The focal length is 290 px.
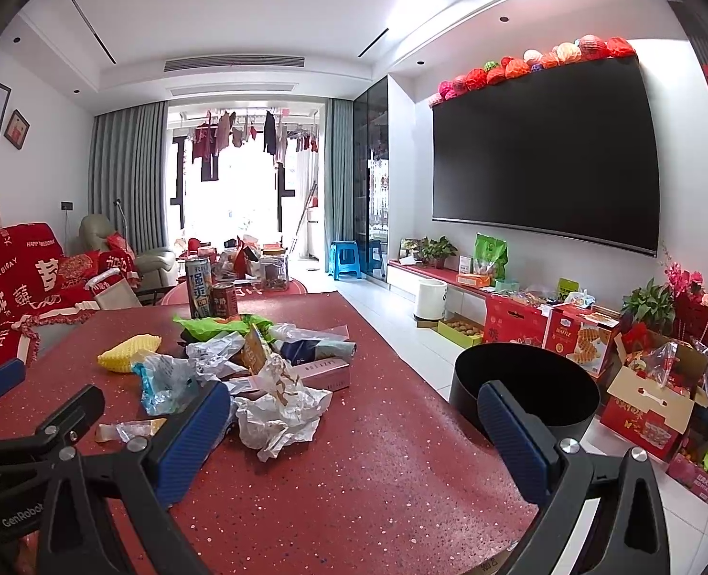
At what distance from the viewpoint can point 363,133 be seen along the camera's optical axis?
315.2 cm

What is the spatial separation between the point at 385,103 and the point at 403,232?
54.89 inches

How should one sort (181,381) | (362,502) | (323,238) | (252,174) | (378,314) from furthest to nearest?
(252,174), (323,238), (378,314), (181,381), (362,502)

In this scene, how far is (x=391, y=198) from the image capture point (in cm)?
277.4

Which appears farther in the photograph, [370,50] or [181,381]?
[370,50]

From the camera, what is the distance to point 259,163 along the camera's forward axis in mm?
4085

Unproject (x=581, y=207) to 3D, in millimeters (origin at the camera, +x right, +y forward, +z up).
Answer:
(1213, 1187, 442)

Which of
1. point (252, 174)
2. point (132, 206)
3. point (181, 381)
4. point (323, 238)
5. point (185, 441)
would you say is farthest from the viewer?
point (252, 174)

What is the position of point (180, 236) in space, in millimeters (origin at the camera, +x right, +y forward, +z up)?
(-2653, 3910, 809)

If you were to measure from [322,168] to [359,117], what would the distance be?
0.81 meters

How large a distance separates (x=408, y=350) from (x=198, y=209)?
3.82 meters

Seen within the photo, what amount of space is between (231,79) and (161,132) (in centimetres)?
102.6

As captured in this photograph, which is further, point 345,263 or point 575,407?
point 345,263

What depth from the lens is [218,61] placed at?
2.08 metres

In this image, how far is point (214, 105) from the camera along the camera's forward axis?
3063mm

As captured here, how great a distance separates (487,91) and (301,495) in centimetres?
236.0

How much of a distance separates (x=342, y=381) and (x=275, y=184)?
178.08 inches

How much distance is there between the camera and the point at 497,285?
5.588 ft

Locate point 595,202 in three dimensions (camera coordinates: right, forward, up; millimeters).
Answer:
(1249, 1099, 458)

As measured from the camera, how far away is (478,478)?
0.21 metres

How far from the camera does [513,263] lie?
180.4 centimetres

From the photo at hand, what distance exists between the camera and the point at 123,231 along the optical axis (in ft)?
8.40

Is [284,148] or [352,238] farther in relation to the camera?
[284,148]
